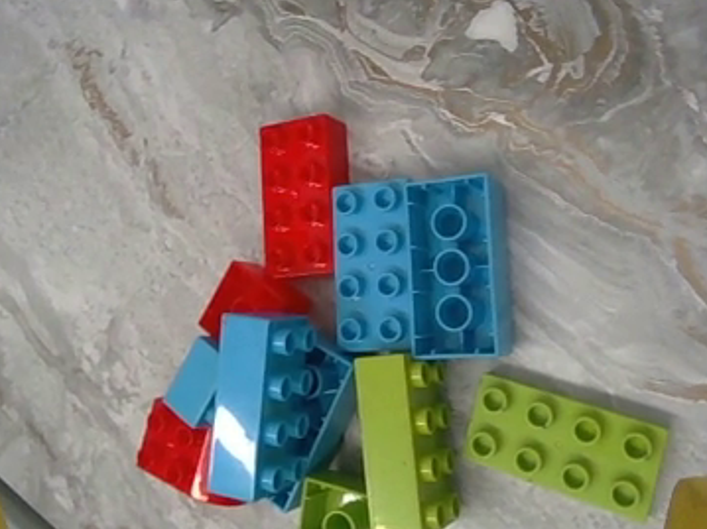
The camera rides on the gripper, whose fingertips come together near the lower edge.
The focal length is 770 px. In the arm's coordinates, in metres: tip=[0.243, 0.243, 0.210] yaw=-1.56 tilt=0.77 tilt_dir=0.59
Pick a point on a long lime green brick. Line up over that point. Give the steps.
Long lime green brick: at (585, 451)
Where the gripper would land: (597, 422)
Error right in the image ≈ -0.005 m
Error up in the image ≈ -0.009 m
Image right, in the arm's axes = (cos(yaw), sin(yaw)) = (cos(-1.56), sin(-1.56)) = (0.011, -1.000)
Image up, in the arm's axes = (-sin(yaw), cos(yaw)) = (1.000, 0.011)
Move = error right × image right + error up × image up = -0.005 × (0.011, -1.000) + (-0.009) × (1.000, 0.011) = (-0.009, 0.005) m
Goal = tip + move = (0.243, 0.243) + (-0.009, 0.005) = (0.234, 0.248) m
Length of the move = √((-0.009)² + 0.005²) = 0.010 m
Lined up before the move (within 0.02 m)? 0.010 < 0.02, so yes
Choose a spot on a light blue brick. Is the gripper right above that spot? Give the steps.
Light blue brick: at (266, 386)
Where the gripper would land: (597, 422)
Error right in the image ≈ -0.102 m
Error up in the image ≈ 0.014 m
Image right, in the arm's axes = (cos(yaw), sin(yaw)) = (cos(-1.56), sin(-1.56)) = (0.011, -1.000)
Image up, in the arm's axes = (-sin(yaw), cos(yaw)) = (1.000, 0.011)
Move = error right × image right + error up × image up = -0.102 × (0.011, -1.000) + 0.014 × (1.000, 0.011) = (0.013, 0.102) m
Goal = tip + move = (0.243, 0.243) + (0.013, 0.102) = (0.256, 0.345) m
Length of the move = √(0.013² + 0.102²) = 0.103 m
Lined up (within 0.02 m)? 0.103 ≥ 0.02, so no
